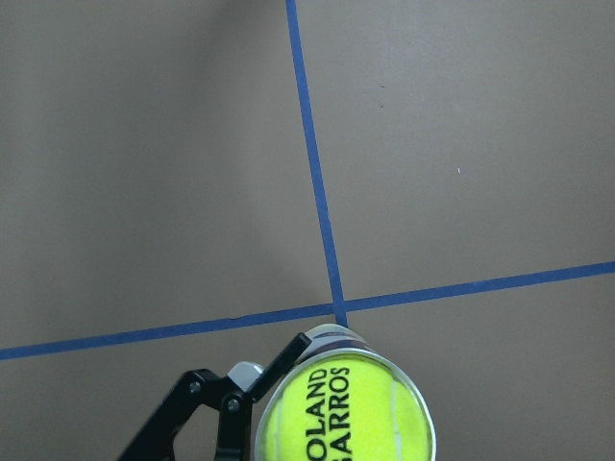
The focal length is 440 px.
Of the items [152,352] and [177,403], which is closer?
[177,403]

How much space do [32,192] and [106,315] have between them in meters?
0.148

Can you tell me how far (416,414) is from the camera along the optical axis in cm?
17.0

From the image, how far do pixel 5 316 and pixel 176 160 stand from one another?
0.221 m

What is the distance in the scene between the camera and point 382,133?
0.431 meters

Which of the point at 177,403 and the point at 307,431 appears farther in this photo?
the point at 177,403

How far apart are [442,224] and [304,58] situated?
0.216m

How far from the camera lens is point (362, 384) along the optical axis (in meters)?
0.175

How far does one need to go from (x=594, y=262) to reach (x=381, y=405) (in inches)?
12.87

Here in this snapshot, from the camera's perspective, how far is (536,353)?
0.389m

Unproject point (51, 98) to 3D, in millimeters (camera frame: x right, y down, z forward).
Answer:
(-266, -136, 459)

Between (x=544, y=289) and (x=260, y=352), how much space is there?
262 mm

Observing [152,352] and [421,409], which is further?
[152,352]

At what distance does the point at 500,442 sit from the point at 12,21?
0.641m

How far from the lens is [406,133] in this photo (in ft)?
1.409

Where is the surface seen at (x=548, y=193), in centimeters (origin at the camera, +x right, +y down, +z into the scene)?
(22.3, -3.3, 41.1)

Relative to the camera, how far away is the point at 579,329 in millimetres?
390

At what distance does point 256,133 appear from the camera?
1.440ft

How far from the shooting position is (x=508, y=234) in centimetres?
40.7

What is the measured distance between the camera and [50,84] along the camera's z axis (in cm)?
46.2

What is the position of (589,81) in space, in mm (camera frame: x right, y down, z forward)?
(272, -143, 427)

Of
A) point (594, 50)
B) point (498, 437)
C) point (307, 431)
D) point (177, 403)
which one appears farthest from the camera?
point (594, 50)

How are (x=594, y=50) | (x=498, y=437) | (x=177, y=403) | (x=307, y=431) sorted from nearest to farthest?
1. (x=307, y=431)
2. (x=177, y=403)
3. (x=498, y=437)
4. (x=594, y=50)
